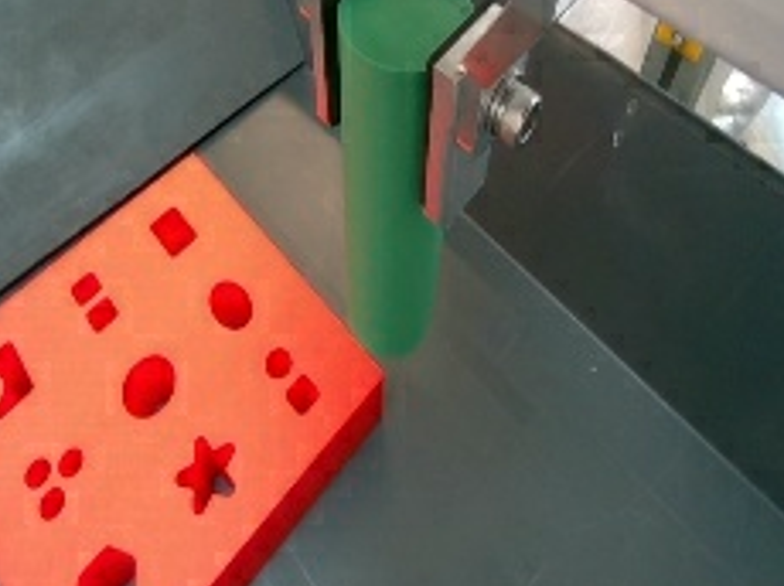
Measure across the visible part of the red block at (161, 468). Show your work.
True size: about 23.0 cm
Endpoints: (14, 297), (251, 574)
Apparent size = sqrt((251 - 14)^2 + (574 - 297)^2) = 365 px
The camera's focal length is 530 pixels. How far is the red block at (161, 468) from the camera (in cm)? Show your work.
Distance from the camera = focal length * true size / apparent size = 530 * 23.0 / 365 = 33.4 cm
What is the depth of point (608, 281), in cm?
39.8
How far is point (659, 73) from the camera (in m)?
0.381
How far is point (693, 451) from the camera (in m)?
0.378
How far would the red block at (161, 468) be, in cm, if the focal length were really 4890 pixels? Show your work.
Distance from the camera = focal length * true size / apparent size = 4890 * 23.0 / 365 = 308.1 cm
